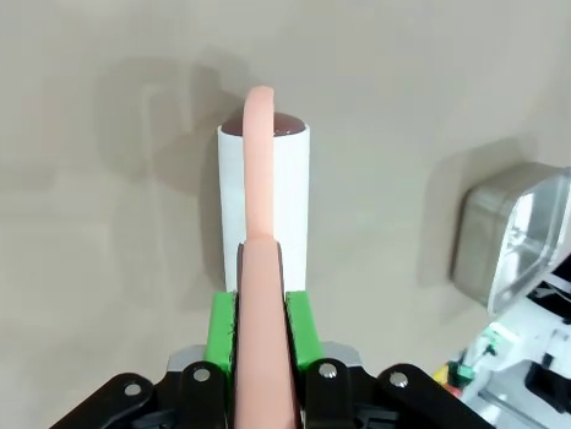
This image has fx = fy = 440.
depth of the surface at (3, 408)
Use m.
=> 0.196 m
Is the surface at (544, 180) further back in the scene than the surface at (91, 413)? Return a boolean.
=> true
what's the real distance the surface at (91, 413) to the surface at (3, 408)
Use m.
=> 0.169 m
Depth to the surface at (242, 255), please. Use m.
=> 0.159 m
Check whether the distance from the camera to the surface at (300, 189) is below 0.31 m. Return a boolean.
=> true
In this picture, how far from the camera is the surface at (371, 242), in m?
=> 0.327 m
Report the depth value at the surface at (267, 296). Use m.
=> 0.137 m
